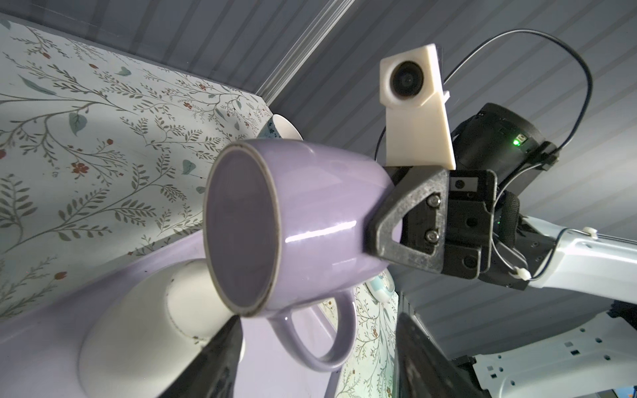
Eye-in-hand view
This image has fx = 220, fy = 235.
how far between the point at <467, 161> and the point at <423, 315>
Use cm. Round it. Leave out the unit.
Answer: 64
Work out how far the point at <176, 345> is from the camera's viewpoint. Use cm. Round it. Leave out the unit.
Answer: 13
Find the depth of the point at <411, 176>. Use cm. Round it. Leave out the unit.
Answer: 14
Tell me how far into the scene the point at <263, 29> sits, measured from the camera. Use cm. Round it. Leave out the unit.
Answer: 53
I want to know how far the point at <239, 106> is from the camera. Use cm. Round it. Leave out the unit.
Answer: 55
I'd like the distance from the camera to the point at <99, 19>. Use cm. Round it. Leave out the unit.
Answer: 33
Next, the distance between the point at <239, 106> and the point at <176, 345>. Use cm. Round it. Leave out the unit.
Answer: 53
